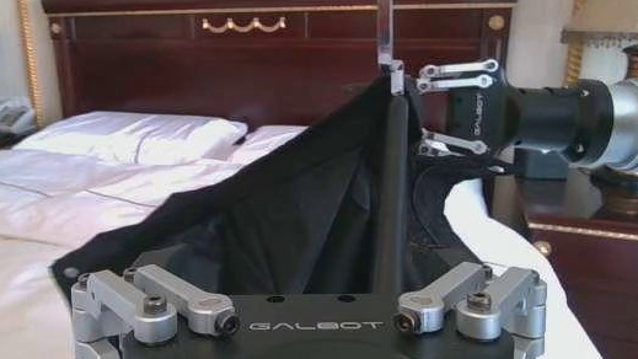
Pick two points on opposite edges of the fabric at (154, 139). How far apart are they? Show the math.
Actual size ≈ 78.6 cm
Edges: (35, 133), (234, 143)
Apparent size = √((234 − 35)² + (143 − 133)²) = 199 px
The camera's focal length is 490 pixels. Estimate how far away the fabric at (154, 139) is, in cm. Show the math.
Depth = focal length × actual size / apparent size = 490 × 78.6 / 199 = 193.5 cm
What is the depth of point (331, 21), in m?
1.791
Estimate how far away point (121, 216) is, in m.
1.092
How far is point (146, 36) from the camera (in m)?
2.068
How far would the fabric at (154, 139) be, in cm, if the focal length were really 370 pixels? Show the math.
Depth = focal length × actual size / apparent size = 370 × 78.6 / 199 = 146.1 cm
